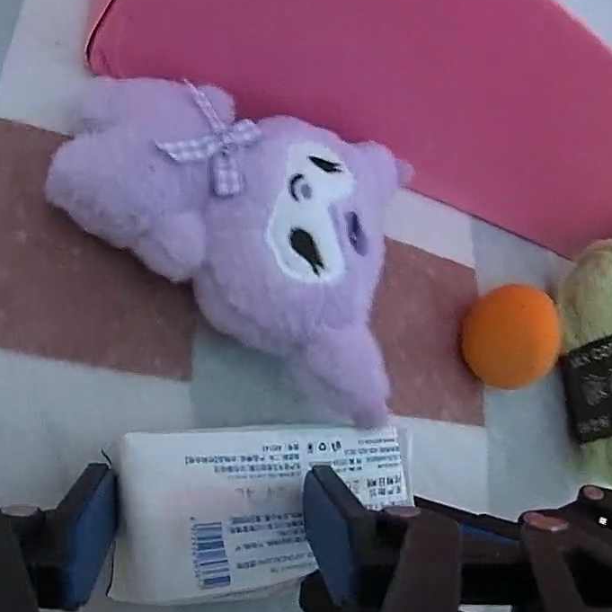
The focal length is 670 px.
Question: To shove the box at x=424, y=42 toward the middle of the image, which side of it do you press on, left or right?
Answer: Right.

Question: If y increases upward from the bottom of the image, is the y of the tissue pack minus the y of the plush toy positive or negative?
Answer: Negative.

